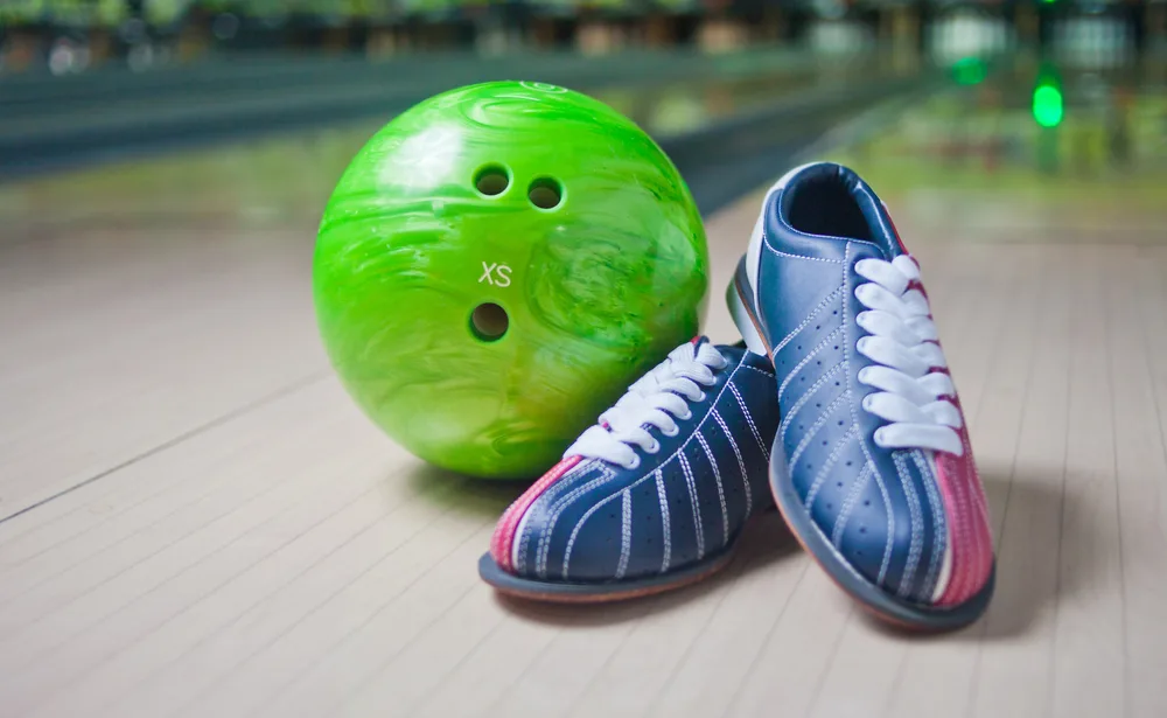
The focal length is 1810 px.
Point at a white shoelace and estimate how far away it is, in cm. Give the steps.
Position in the image: (905, 360)
Opposite edges: (879, 259), (928, 448)
Span in pixels = √((928 - 879)² + (448 - 259)²) = 195 px
Real span ≈ 10.0 cm
Distance from the camera = focal length × real span / span in pixels = 1810 × 10.0 / 195 = 92.8 cm
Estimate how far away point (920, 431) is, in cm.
89.7
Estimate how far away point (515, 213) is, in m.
0.988
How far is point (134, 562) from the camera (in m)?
0.983
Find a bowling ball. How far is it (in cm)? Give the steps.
Position in the image: (505, 271)
Opposite edges: (365, 411), (645, 134)
Span in pixels = √((645 - 365)² + (411 - 134)²) = 394 px
Real span ≈ 22.0 cm
Distance from the camera = focal length × real span / span in pixels = 1810 × 22.0 / 394 = 101.1 cm
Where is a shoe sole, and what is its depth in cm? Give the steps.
Position in the image: (817, 537)
Opposite edges: (726, 292), (915, 628)
Span in pixels = √((915 - 726)² + (628 - 292)²) = 386 px
Real span ≈ 18.6 cm
Distance from the camera = focal length × real span / span in pixels = 1810 × 18.6 / 386 = 87.2 cm
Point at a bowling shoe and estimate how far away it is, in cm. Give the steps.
Position in the image: (864, 404)
Opposite edges: (794, 169), (930, 628)
Span in pixels = √((930 - 794)² + (628 - 169)²) = 479 px
Real span ≈ 24.2 cm
Distance from the camera = focal length × real span / span in pixels = 1810 × 24.2 / 479 = 91.4 cm
